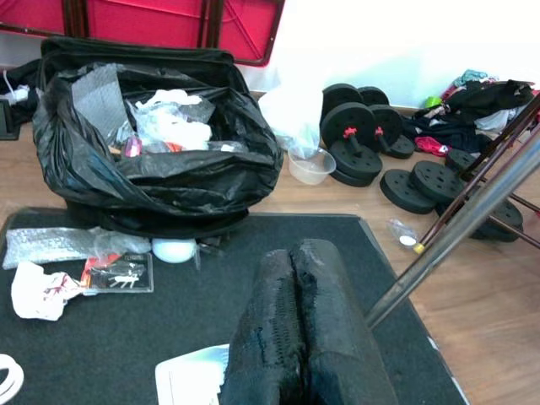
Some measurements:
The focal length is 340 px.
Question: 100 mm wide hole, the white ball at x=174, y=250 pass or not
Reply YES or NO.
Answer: YES

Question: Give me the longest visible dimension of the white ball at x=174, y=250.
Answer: It measures roughly 88 mm.

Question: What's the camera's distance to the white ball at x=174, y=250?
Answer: About 712 mm.

